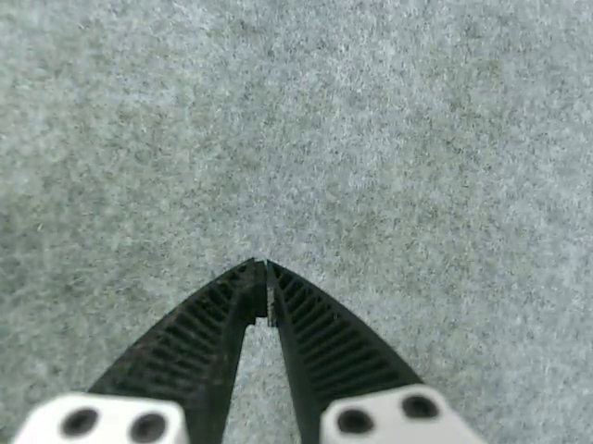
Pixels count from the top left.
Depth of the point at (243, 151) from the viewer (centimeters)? 18 cm
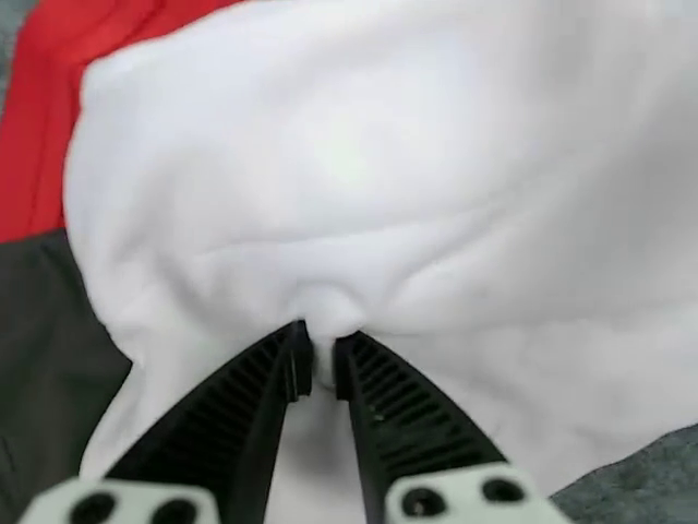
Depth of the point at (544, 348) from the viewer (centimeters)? 15 cm
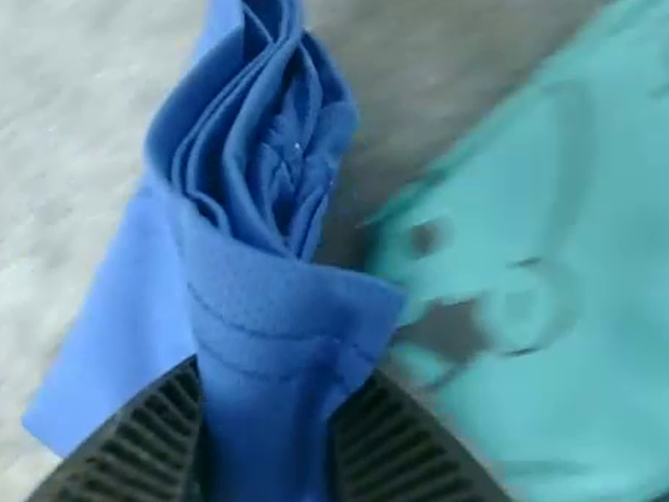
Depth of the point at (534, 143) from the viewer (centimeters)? 20 cm
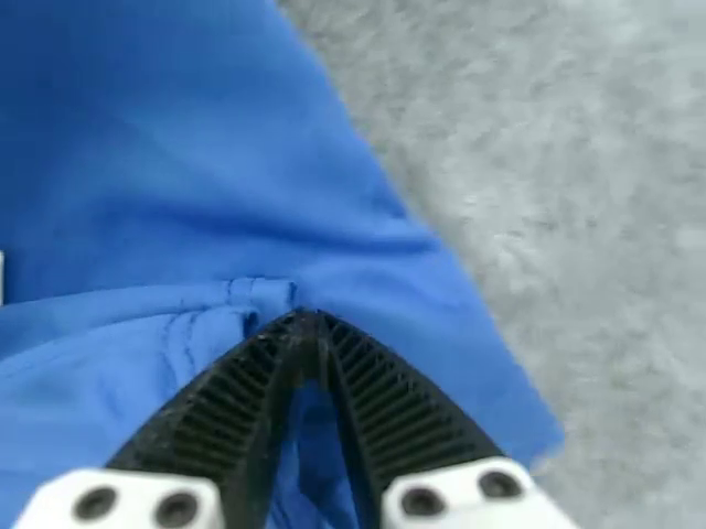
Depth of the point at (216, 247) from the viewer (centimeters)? 14 cm
